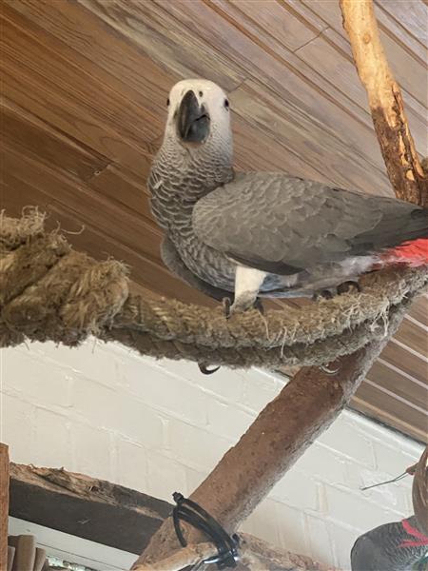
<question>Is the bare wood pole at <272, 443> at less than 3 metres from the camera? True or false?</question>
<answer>true</answer>
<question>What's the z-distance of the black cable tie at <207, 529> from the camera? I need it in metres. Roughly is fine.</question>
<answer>about 1.2 metres</answer>
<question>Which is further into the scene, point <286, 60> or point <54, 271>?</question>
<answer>point <286, 60></answer>
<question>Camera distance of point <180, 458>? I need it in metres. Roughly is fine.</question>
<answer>about 1.6 metres</answer>
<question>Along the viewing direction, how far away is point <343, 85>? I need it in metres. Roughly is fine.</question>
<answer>about 1.4 metres</answer>
